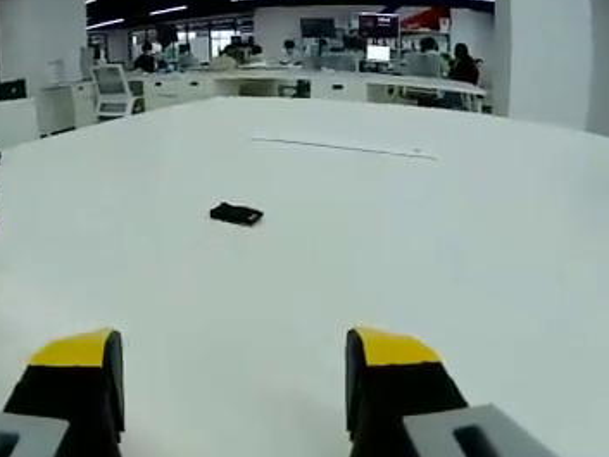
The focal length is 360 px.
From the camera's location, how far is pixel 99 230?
265 millimetres

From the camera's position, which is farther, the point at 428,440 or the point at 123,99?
the point at 123,99

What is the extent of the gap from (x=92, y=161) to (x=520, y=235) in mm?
529

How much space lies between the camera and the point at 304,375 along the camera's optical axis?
15.7 cm

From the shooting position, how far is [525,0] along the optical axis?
72.11 inches

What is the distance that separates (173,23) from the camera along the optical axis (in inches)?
187.82

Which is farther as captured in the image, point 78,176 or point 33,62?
point 33,62

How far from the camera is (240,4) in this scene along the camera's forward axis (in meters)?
4.696

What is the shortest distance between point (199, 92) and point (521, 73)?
255.6 cm

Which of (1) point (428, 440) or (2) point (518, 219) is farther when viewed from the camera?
(2) point (518, 219)

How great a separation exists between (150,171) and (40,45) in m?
4.632

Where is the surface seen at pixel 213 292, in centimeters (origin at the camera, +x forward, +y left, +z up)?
(20.9, 5.3, -3.8)

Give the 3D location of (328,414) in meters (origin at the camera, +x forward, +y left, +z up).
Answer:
(0.137, -0.013, -0.077)

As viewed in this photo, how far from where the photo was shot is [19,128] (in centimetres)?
160.8

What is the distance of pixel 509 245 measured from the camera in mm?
268

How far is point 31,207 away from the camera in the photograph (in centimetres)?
29.2

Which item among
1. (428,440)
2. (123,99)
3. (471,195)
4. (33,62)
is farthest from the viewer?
(33,62)

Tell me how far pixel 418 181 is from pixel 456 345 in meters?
0.264

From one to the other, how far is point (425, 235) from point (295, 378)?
0.579ft

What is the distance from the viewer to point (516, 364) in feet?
0.511

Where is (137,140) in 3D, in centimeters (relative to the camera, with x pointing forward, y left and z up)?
(57.8, 29.1, 15.2)

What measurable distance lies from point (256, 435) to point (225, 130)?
614 millimetres

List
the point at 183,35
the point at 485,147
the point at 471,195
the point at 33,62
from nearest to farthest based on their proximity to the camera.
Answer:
the point at 471,195
the point at 485,147
the point at 33,62
the point at 183,35
